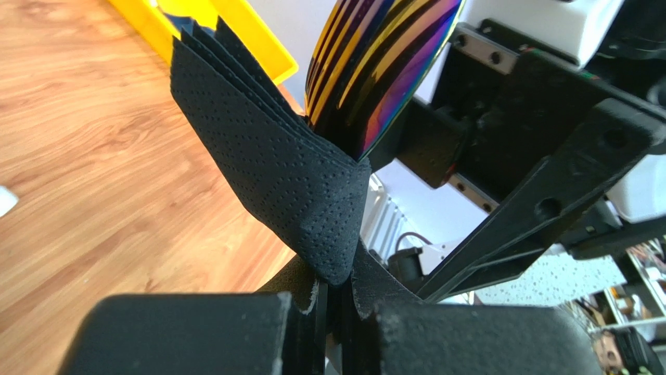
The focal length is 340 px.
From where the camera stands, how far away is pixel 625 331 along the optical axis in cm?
346.8

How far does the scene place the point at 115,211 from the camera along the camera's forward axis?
38.4 cm

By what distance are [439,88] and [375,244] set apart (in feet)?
1.880

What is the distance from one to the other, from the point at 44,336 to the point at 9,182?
0.500 ft

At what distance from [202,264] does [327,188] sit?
0.402 m

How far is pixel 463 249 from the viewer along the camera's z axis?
0.486 ft

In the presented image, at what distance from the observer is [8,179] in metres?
0.326

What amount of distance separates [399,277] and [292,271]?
50.6 centimetres

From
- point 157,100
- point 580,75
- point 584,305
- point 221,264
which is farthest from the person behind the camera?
point 584,305

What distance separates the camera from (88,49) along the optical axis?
1.465ft

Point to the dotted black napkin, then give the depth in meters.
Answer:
[273, 172], 0.083 meters

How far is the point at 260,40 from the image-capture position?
0.699 m

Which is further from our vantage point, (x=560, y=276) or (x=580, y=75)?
(x=560, y=276)

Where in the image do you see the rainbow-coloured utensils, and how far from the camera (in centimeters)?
(375, 70), 8.0 centimeters

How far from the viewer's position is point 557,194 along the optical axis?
134mm

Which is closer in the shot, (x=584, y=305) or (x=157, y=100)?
(x=157, y=100)

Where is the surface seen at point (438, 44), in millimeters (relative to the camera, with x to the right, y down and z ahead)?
(23, -33, 76)

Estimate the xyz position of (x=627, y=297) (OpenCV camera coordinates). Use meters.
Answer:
(3.276, 1.199, 3.772)

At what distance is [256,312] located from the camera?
3.2 centimetres
